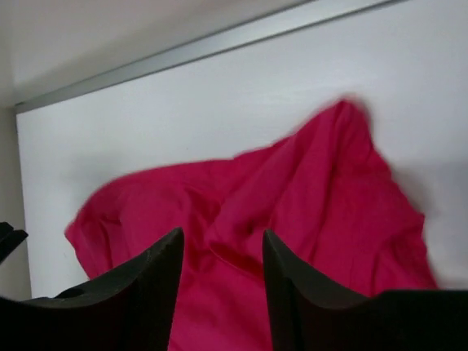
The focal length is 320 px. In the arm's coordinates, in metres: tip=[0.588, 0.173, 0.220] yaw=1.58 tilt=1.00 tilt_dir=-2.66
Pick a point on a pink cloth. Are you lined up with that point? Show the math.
Pink cloth: at (320, 187)
Spot straight below the gripper: (343, 210)
Offset right in the picture ≈ -0.020 m
Offset up in the picture ≈ 0.021 m
Picture right, in the arm's axes = (cos(yaw), sin(yaw)) = (cos(1.58), sin(1.58)) = (-0.009, 1.000)
Picture up, in the arm's axes = (-sin(yaw), cos(yaw)) = (-1.000, -0.009)
Move = offset right × picture right + offset up × picture up = -0.020 × (-0.009, 1.000) + 0.021 × (-1.000, -0.009) = (-0.021, -0.020) m
Goal = tip + move = (0.588, 0.173) + (-0.021, -0.020) = (0.567, 0.153) m
Length of the move = √((-0.021)² + (-0.020)²) = 0.029 m
Lined up (within 0.02 m)? 0.029 ≥ 0.02, so no
